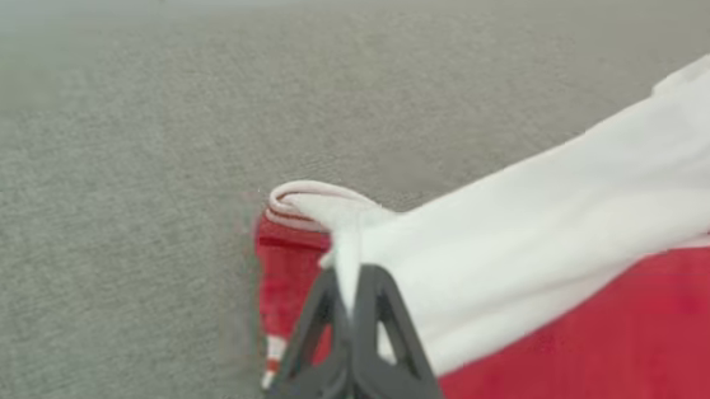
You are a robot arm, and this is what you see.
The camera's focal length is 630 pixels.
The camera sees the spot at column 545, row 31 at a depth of 0.37 metres.
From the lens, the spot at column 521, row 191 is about 0.13 metres away.
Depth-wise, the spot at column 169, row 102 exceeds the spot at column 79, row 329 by 0.07 metres.
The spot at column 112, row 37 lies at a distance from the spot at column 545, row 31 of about 0.24 metres.
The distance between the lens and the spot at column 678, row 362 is 0.21 metres.
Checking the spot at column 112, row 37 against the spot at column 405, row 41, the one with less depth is the spot at column 112, row 37.
